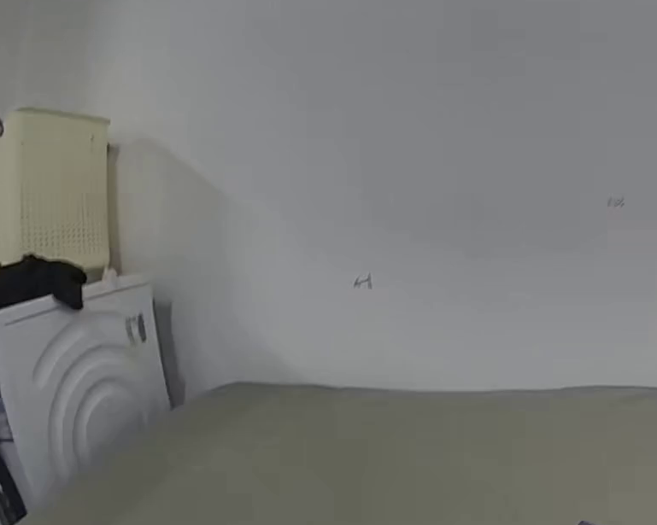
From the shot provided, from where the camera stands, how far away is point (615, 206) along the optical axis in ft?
3.472

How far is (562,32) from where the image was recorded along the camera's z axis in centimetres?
109.1

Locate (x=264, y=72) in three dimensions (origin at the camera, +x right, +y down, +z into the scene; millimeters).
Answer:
(-208, -539, 1364)

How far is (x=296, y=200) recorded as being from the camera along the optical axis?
1.341 m

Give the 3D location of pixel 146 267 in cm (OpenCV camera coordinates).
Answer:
(-58.0, -1.4, 153.1)

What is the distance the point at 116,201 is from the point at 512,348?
4.295 ft

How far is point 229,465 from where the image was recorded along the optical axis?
808 mm

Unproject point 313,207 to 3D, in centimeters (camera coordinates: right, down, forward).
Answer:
(-4.2, -14.8, 132.6)

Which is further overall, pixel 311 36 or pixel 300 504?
pixel 311 36

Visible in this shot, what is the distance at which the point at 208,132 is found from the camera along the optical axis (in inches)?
56.26

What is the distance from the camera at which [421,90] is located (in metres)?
1.218

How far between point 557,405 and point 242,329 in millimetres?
897

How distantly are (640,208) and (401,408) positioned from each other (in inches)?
30.13

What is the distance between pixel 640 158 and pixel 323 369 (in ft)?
3.294

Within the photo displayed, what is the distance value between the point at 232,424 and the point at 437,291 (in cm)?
59.4

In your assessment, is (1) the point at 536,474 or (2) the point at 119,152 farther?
(2) the point at 119,152

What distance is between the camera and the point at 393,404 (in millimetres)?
1041

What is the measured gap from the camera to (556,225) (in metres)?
1.111

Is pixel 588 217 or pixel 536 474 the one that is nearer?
pixel 536 474

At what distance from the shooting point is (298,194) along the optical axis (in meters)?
1.339

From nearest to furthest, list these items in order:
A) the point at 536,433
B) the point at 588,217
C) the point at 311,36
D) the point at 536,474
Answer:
1. the point at 536,474
2. the point at 536,433
3. the point at 588,217
4. the point at 311,36

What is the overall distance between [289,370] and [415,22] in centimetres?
99.8

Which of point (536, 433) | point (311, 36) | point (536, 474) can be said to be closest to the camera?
point (536, 474)
